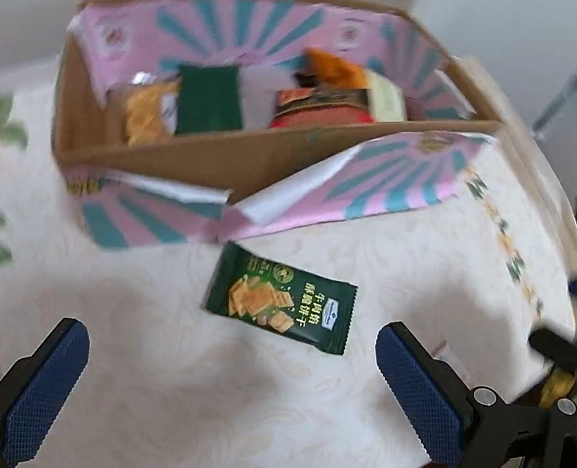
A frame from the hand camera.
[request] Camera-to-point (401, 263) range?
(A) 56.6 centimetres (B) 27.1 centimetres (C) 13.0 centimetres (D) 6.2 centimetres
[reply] B
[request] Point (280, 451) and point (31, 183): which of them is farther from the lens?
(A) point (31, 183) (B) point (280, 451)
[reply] A
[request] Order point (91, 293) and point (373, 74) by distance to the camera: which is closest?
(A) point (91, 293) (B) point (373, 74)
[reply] A
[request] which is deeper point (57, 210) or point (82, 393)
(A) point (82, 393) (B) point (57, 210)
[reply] B
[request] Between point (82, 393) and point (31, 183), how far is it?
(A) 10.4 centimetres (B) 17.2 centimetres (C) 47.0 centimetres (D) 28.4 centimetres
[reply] B
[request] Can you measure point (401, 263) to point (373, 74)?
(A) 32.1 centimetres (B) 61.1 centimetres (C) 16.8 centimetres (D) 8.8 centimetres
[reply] C
